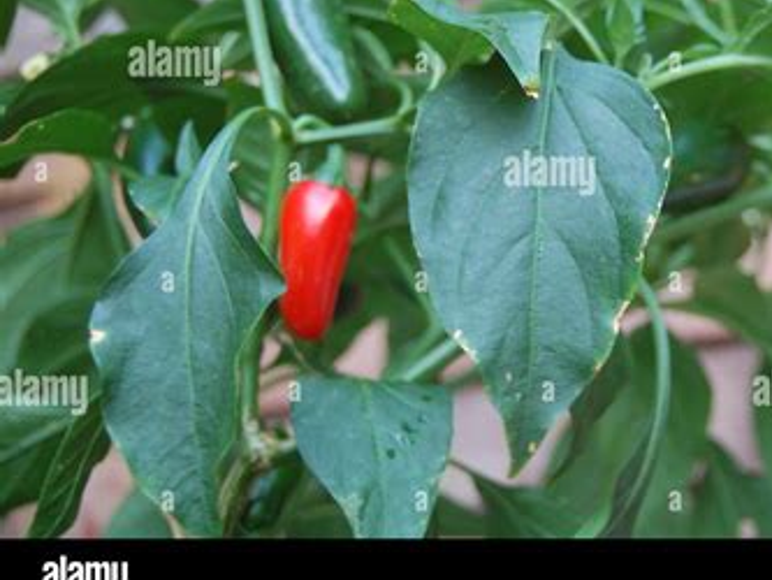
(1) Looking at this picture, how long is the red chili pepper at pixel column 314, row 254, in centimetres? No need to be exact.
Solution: ~4 centimeters.
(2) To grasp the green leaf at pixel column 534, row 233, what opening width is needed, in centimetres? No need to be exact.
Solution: ~6 centimeters.
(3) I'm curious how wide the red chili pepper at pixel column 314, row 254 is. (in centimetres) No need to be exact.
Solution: ~2 centimeters.
